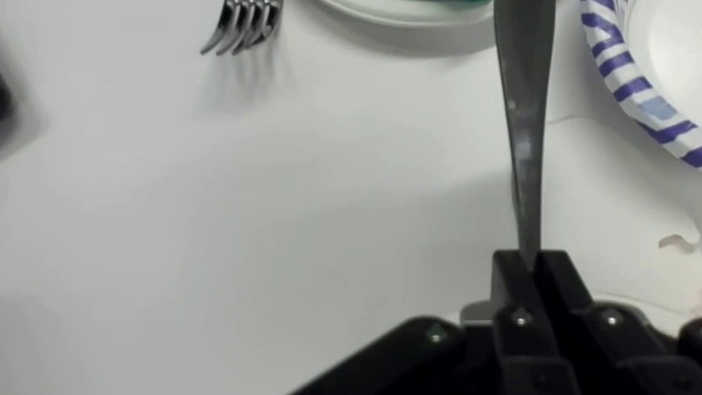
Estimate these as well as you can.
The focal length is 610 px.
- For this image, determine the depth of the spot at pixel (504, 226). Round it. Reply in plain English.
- Somewhere near 23cm.
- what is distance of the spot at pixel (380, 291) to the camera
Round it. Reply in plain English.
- Looks like 23cm.
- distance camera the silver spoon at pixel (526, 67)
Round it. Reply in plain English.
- I'd say 17cm.
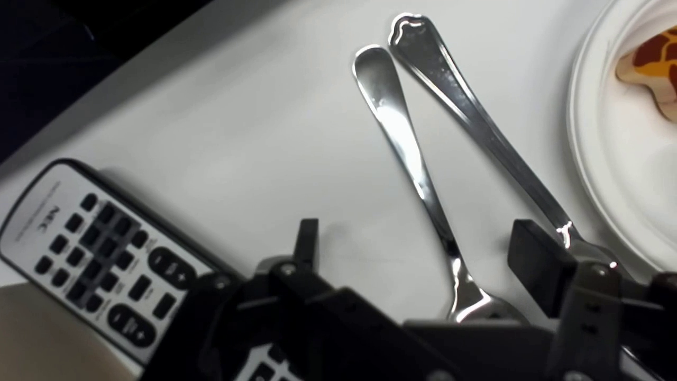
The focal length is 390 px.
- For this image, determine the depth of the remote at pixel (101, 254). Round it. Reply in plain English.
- Somewhere near 16cm.
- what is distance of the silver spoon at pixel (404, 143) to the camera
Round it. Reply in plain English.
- Looks like 18cm.
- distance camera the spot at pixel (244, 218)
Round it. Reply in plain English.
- I'd say 18cm.
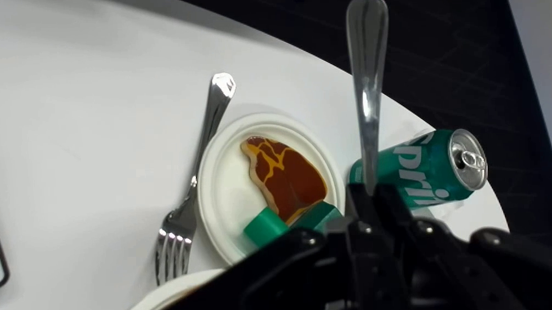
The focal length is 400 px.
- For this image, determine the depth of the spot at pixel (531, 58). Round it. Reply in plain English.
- Somewhere near 240cm.
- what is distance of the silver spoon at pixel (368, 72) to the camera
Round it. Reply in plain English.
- Looks like 17cm.
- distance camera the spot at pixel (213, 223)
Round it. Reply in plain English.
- I'd say 31cm.
